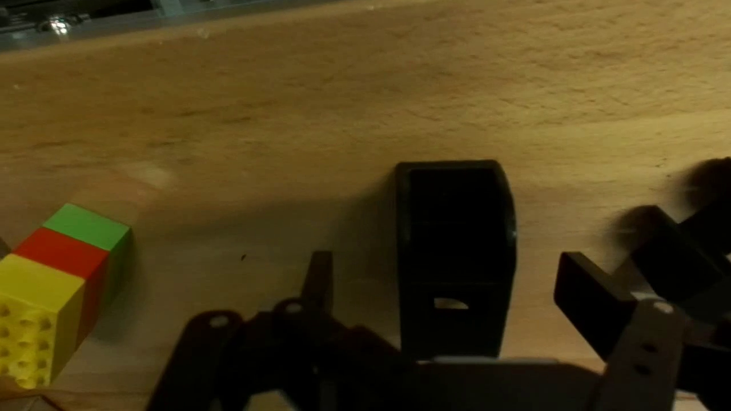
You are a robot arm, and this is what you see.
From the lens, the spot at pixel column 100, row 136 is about 183 millimeters away.
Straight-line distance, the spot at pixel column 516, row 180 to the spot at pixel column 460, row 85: 51 millimeters.
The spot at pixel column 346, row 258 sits 217 millimeters from the camera.
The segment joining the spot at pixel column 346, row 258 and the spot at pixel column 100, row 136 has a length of 125 millimeters.
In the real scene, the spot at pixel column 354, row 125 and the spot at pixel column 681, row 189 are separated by 144 millimeters, point to point.
